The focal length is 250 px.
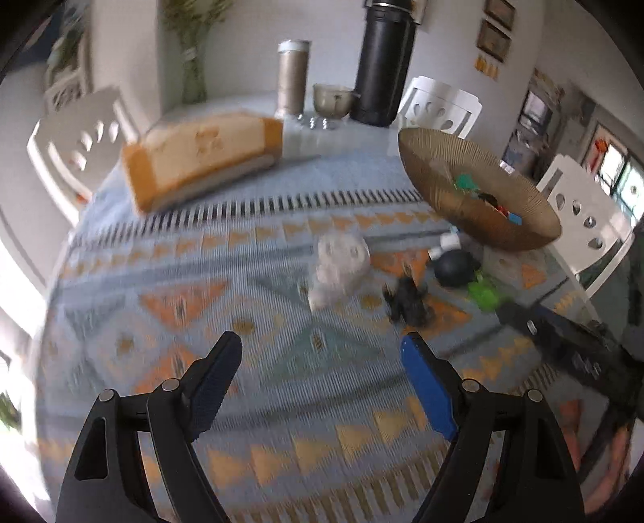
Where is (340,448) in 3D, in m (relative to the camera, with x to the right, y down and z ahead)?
(0.013, 0.106, 0.118)

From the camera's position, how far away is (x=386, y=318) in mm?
181

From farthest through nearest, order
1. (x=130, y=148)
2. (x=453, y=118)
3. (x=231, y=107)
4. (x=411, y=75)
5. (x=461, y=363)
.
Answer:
(x=411, y=75)
(x=453, y=118)
(x=231, y=107)
(x=130, y=148)
(x=461, y=363)

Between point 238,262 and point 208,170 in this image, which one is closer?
point 238,262

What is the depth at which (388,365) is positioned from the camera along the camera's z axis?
0.513 feet

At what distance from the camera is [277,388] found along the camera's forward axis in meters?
0.139

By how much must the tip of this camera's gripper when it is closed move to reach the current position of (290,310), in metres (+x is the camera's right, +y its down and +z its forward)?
(-0.021, -0.005, 0.046)

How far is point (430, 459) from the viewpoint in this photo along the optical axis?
112mm

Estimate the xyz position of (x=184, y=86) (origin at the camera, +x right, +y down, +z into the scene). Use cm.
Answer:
(-44.7, -60.6, 56.2)

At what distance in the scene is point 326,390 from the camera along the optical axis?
0.142 meters

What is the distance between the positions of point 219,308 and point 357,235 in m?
0.143

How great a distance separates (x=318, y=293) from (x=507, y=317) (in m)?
0.143

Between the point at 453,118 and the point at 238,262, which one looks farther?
the point at 453,118

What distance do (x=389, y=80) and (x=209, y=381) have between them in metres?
0.596

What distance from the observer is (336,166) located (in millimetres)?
331

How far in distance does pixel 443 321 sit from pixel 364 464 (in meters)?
0.127

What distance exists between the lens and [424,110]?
0.694 meters

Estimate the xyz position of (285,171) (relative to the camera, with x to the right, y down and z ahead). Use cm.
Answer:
(-4.4, -12.7, 30.5)

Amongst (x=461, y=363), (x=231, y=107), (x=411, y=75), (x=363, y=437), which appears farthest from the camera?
(x=411, y=75)

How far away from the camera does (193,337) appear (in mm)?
152

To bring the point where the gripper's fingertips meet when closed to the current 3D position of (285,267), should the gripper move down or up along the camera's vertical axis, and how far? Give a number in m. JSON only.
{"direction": "up", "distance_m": 0.036}

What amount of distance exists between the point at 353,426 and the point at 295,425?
1.39 inches

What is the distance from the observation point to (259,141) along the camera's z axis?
10.23 inches

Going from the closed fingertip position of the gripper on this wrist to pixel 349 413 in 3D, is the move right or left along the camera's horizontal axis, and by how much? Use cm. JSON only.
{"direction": "right", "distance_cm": 1.9}

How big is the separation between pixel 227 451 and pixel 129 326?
11.9 cm

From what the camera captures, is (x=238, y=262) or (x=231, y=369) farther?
(x=238, y=262)

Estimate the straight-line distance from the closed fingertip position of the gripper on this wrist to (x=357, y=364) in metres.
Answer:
0.046
